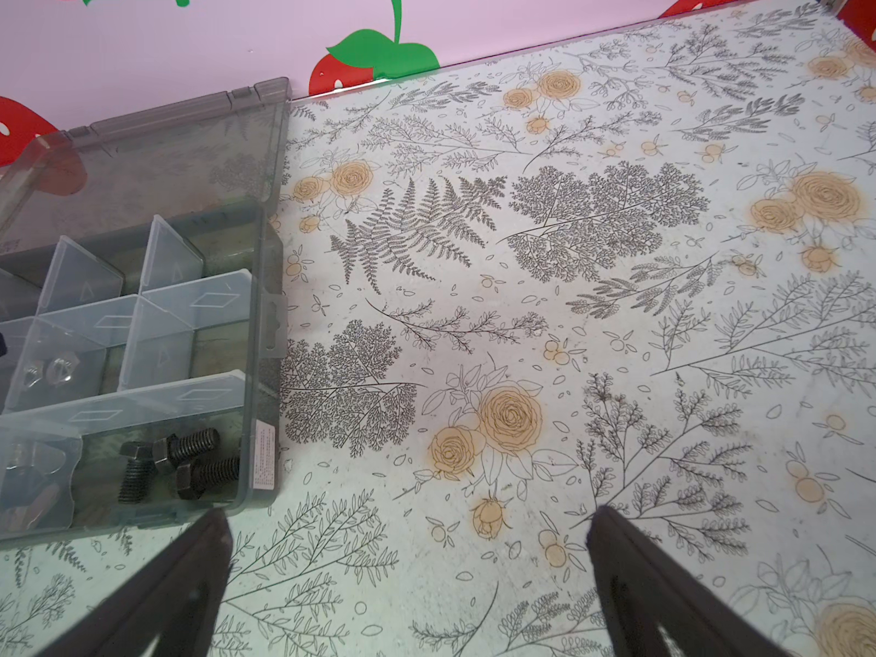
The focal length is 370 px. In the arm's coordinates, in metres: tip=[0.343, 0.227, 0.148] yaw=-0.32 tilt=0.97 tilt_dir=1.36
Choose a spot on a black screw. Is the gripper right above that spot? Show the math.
Black screw: at (173, 450)
Going straight down, the gripper lands at: (443, 531)
Gap right in the image: about -0.164 m
Gap up in the image: about 0.043 m
Image right, in the arm's axes = (cos(yaw), sin(yaw)) = (cos(-0.32), sin(-0.32)) = (0.949, -0.315)
Image up, in the arm's axes = (-sin(yaw), cos(yaw)) = (0.315, 0.949)
Move = gap right * image right + gap up * image up = -0.164 * (0.949, -0.315) + 0.043 * (0.315, 0.949) = (-0.142, 0.092) m
Target = tip + move = (0.343, 0.227) + (-0.142, 0.092) = (0.201, 0.319) m
Length of the move = sqrt((-0.142)^2 + 0.092^2) = 0.169 m
Lined up (within 0.02 m)? 0.169 >= 0.02, so no
